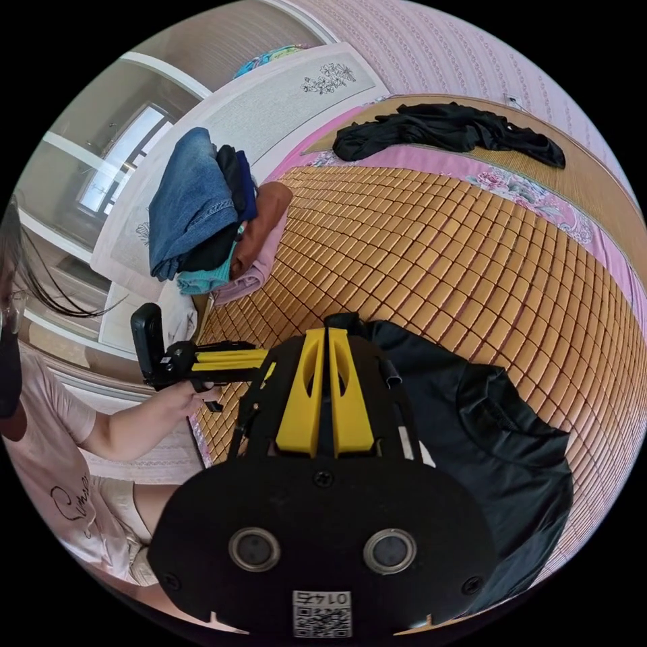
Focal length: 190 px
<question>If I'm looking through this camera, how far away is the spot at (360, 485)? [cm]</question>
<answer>4.2 centimetres, roughly.</answer>
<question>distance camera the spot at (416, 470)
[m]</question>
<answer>Approximately 0.044 metres.</answer>
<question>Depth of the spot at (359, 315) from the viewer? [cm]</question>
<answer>Close to 28.3 centimetres.</answer>
